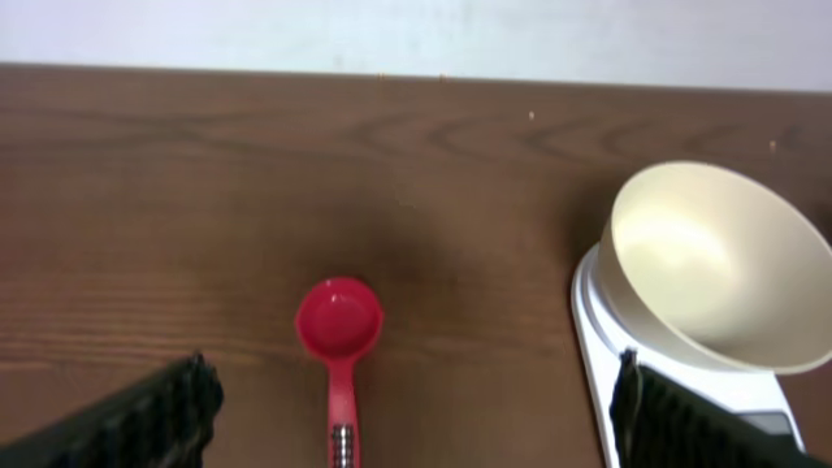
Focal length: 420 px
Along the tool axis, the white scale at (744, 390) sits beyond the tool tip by 172 millimetres.
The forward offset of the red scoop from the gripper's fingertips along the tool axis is 205 millimetres.
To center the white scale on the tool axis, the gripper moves 256 millimetres right and 183 millimetres down.
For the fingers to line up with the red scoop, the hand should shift 64 millimetres left.
